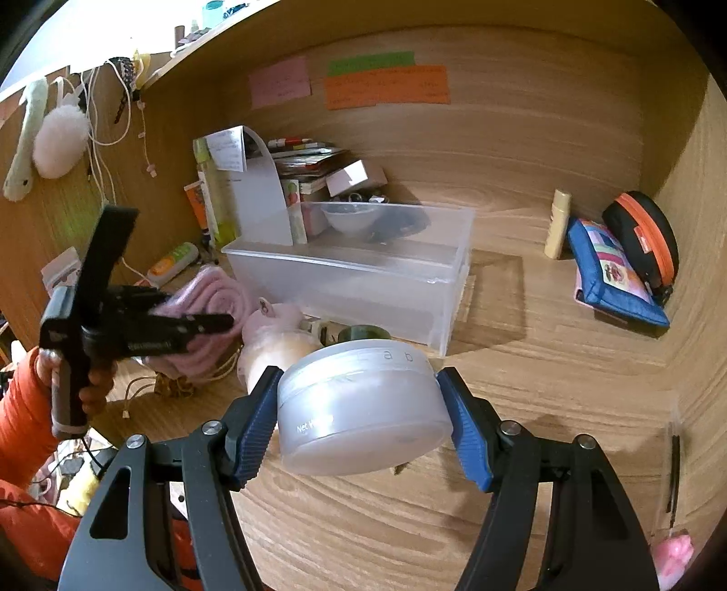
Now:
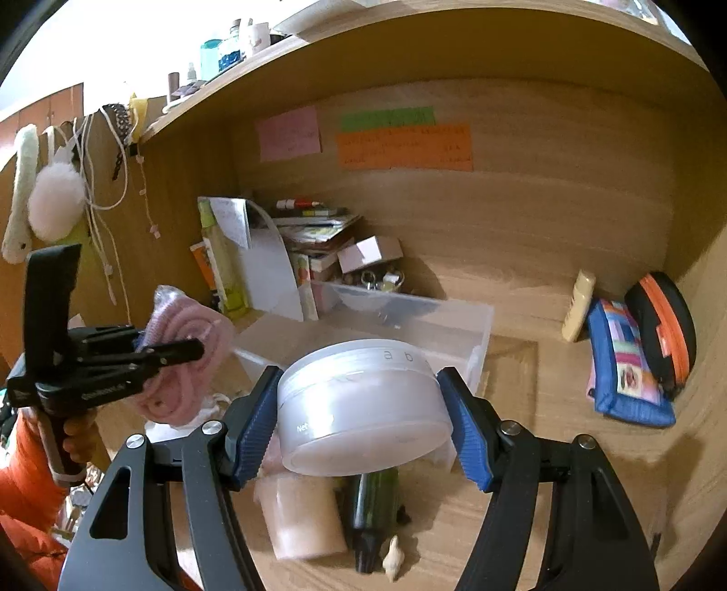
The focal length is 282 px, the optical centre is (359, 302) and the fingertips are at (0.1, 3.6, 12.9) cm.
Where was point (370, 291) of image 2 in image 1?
[357, 208]
